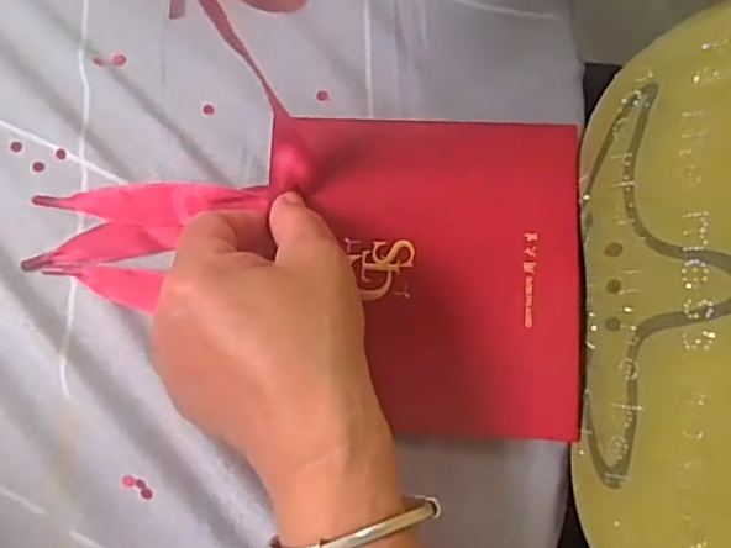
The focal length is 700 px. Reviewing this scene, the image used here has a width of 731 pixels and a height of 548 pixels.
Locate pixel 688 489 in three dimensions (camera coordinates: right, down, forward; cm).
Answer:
(11.1, 7.4, 24.3)

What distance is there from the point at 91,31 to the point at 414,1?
162mm

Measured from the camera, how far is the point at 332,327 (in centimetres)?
24.8

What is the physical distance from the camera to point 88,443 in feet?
1.008

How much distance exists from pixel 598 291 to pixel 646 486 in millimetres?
83

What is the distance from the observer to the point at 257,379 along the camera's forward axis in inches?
9.57

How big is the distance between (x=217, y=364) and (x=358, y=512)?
0.231ft

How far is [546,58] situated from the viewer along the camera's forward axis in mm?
345

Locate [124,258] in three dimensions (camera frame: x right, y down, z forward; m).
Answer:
(-0.112, -0.007, 0.325)

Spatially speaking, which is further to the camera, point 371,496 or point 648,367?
point 648,367

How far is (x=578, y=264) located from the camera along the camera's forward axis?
309 mm

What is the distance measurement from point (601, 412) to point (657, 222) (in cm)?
7.9

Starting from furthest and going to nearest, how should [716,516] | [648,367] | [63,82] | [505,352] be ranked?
[63,82], [505,352], [648,367], [716,516]

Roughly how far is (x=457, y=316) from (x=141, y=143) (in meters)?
0.171

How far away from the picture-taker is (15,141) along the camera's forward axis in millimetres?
340

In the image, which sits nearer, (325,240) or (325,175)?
(325,240)

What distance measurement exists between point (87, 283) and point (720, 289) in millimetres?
263

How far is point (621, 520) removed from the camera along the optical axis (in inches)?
10.35

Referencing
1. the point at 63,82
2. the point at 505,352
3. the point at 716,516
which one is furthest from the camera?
the point at 63,82

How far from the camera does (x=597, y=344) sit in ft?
0.973

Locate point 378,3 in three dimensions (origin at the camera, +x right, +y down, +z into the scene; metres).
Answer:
(0.006, -0.135, 0.350)

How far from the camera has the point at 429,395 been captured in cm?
30.2
